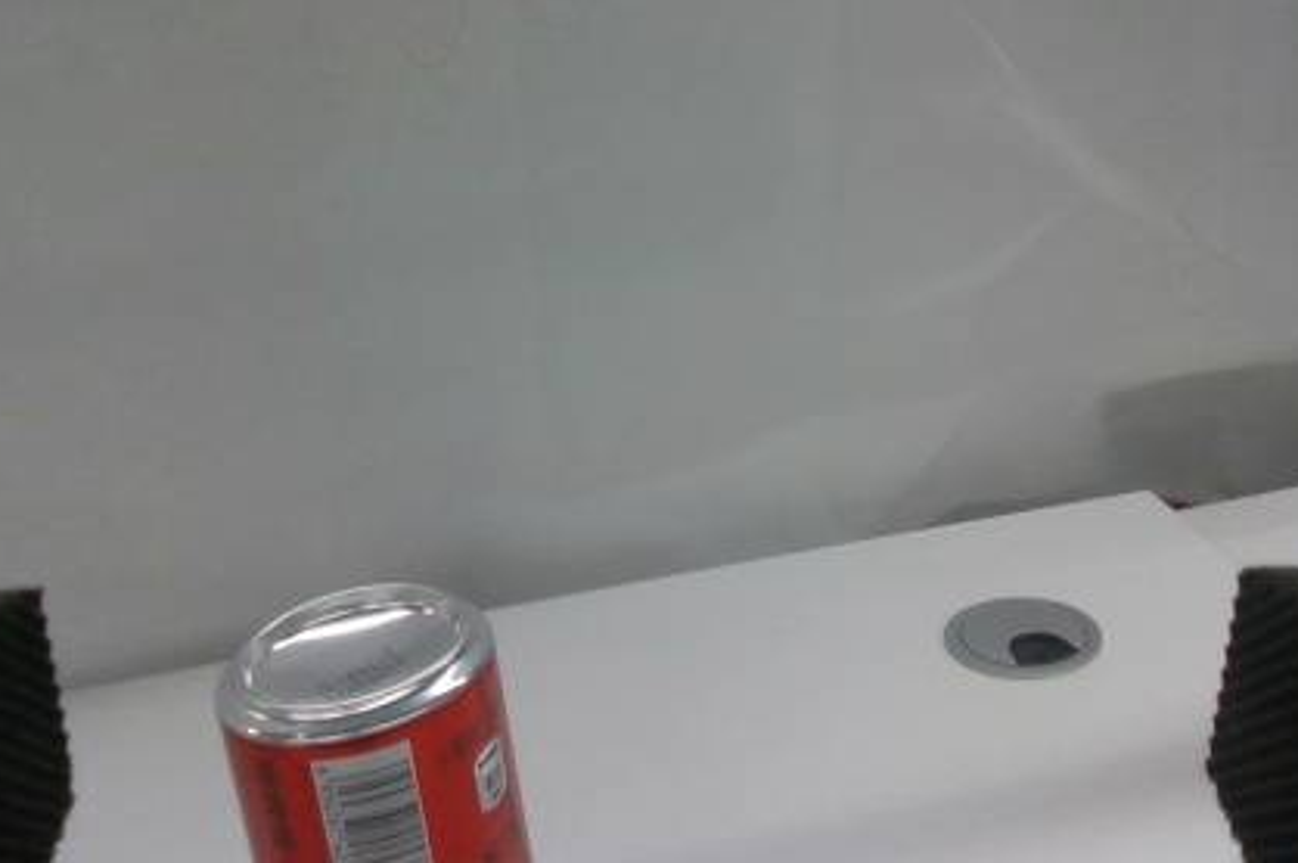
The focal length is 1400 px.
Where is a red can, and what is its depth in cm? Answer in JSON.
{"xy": [383, 737], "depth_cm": 26.4}
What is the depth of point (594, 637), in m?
0.574
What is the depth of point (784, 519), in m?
0.661
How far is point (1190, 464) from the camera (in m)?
0.707
